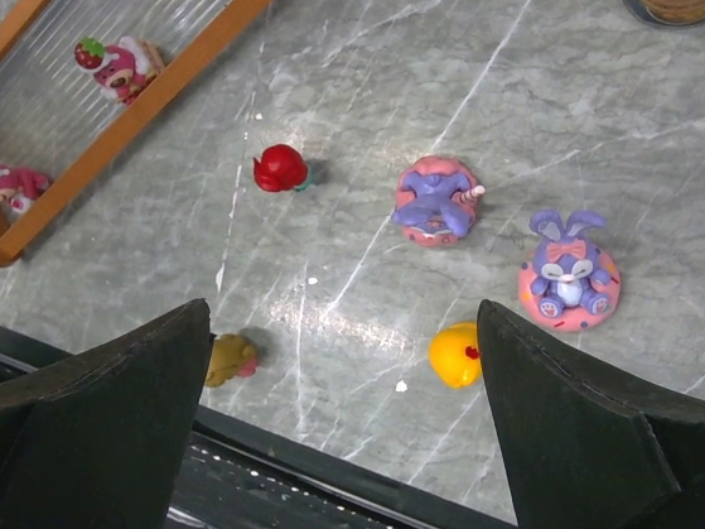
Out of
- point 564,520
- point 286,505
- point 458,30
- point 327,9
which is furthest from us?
point 286,505

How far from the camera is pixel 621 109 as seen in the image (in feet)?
1.036

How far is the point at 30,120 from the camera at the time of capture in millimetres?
494

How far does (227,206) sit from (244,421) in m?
0.184

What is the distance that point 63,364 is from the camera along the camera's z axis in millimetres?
96

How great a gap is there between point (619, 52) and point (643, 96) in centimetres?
3.3

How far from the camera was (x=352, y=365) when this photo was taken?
1.281 feet

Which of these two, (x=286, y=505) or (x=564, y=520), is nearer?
(x=564, y=520)

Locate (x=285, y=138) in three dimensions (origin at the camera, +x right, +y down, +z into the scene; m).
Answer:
(-0.054, -0.102, 0.400)

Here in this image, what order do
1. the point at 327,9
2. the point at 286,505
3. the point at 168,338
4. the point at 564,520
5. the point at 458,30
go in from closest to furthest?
the point at 564,520, the point at 168,338, the point at 458,30, the point at 327,9, the point at 286,505

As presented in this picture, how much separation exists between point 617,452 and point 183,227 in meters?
0.420

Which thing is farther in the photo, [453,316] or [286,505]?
[286,505]

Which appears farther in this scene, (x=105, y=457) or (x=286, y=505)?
(x=286, y=505)

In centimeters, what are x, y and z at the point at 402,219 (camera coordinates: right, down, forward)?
(3.3, -2.9, 32.0)

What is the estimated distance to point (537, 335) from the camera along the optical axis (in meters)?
0.111

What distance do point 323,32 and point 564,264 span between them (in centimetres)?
25.4

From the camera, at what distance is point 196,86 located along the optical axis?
0.427 meters

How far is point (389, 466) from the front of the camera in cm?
38.4

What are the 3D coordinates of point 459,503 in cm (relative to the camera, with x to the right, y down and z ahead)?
(7.9, 17.5, 36.6)

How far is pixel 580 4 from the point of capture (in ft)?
1.051

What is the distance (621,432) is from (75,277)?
0.523 meters

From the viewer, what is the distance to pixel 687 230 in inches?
12.07
